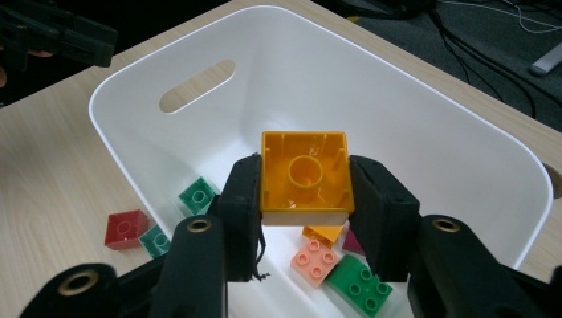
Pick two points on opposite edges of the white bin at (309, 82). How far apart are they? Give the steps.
Actual size ≈ 27.1 cm
Edge pixels: (91, 110), (525, 147)
Size in the image = sqrt((525 - 91)^2 + (147 - 110)^2) = 436 px
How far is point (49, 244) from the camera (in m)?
0.292
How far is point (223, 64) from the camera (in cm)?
44.0
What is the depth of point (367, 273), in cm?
24.3
